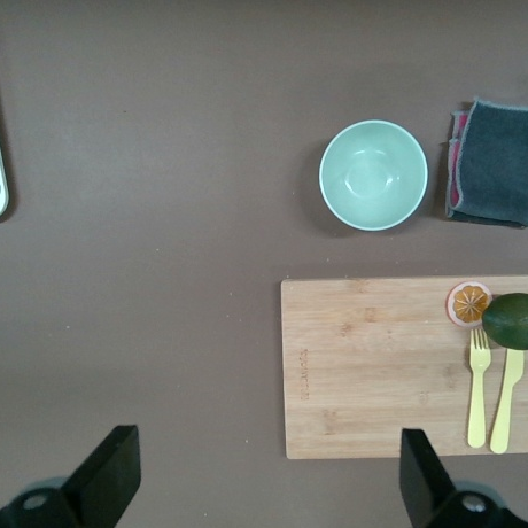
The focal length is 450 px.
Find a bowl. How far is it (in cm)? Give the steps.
Pixel: (373, 172)
Edges: (373, 121), (373, 230)
Apparent size = 230 - 121 = 109 px
Physical size: about 11.9 cm
Depth = focal length * physical size / apparent size = 450 * 11.9 / 109 = 49.1 cm
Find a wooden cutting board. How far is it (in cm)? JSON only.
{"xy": [375, 355], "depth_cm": 56.0}
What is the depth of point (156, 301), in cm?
56.5
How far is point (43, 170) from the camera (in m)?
0.541
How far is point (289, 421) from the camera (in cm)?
57.5
